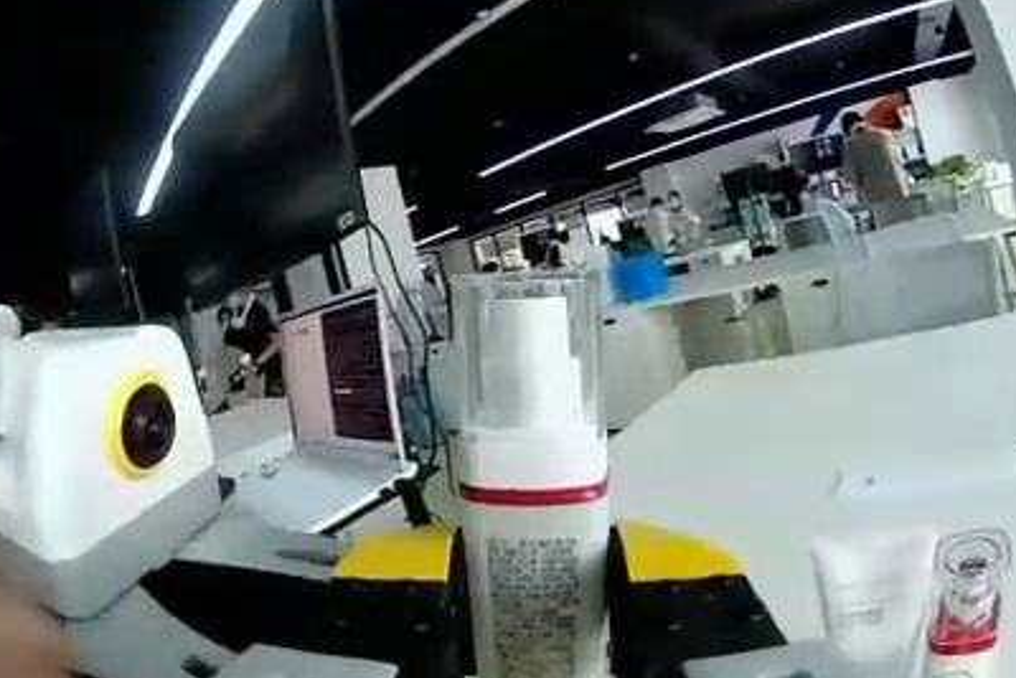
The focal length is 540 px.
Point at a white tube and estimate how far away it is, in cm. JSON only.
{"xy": [877, 577], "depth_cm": 17.8}
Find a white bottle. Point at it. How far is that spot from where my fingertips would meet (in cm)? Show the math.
Where the fingertips would meet: pixel (587, 507), depth ≈ 12.8 cm
White bottle: pixel (532, 450), depth ≈ 9.4 cm
Forward = object depth − fingertip depth = 9.4 − 12.8 = -3.4 cm
Right of the fingertips ≈ -1.3 cm
Down from the fingertips ≈ -2.6 cm
Distance = √(forward² + right² + down²) = √((-3.4)² + (-1.3)² + (-2.6)²) = 4.5 cm
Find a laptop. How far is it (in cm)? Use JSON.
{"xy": [346, 455], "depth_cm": 71.9}
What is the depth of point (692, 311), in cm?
306.7
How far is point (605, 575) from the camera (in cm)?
9.6
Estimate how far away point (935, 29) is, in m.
3.61
